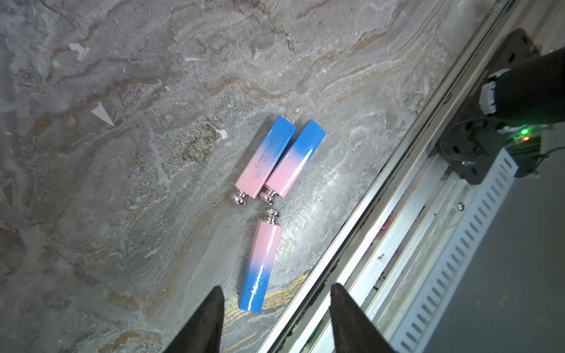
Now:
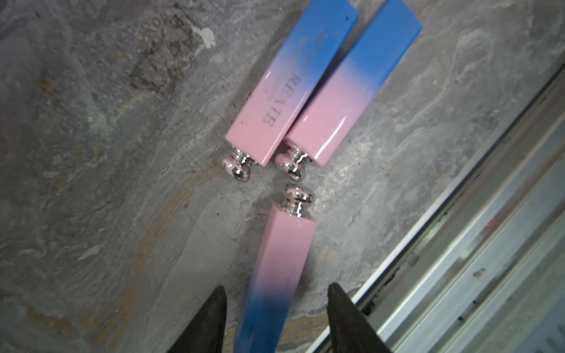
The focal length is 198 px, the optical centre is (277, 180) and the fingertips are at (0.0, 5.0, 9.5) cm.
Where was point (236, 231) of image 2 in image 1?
[238, 236]
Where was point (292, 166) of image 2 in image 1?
[268, 198]
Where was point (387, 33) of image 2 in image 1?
[310, 135]
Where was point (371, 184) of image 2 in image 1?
[313, 206]
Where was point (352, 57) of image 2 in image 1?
[295, 145]
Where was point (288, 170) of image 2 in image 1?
[266, 200]
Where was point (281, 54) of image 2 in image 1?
[262, 144]
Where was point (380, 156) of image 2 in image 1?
[316, 191]
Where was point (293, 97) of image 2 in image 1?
[268, 165]
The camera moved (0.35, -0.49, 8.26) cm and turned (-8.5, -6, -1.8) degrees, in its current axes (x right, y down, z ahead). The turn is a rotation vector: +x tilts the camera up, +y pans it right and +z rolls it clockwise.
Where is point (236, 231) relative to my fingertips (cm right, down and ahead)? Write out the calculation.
Match in image 1: (238, 236)
Lens distortion: small
Corrected for the turn = (238, 236) rotated by (8.5, 6, 1.8) degrees = (259, 204)
Shift in y = 204 - 231 = -27 px
Pixels from centre = 204 - 180 = 24 px
Depth = (focal length · move down - pixels from centre · move ahead) / shift = (198 · (-0.49) - 24 · 8.26) / (-27) = (-97.02 - 198.24) / (-27) = -295.26 / (-27) = 10.9 cm
Right of the camera ≈ -2.2 cm
Down from the camera ≈ 2.6 cm
From the fingertips = (right, down, depth) - fingertips = (-2.2, 2.6, 10.9) - (0.0, 5.0, 9.5) = (-2.2, -2.4, 1.4) cm
If I closed now, would that point be between the fingertips? no
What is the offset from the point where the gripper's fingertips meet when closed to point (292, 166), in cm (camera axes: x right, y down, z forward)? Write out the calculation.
Match in image 1: (268, 198)
Lens distortion: small
Corrected for the turn = (268, 198) rotated by (8.5, 6, 1.8) degrees = (289, 169)
Shift in x = 289 - 292 = -3 px, too small to triangulate
Estimated depth ≈ 8.5 cm
Right of the camera = (x - centre x) · depth / focal length = (292 - 277) · 8.5 / 198 = 0.6 cm
Down from the camera = (y - centre y) · depth / focal length = (166 - 180) · 8.5 / 198 = -0.6 cm
From the fingertips = (right, down, depth) - fingertips = (0.6, -0.6, 8.5) - (0.0, 5.0, 9.5) = (0.6, -5.6, -1.0) cm
If I closed now, would that point be between the fingertips? no
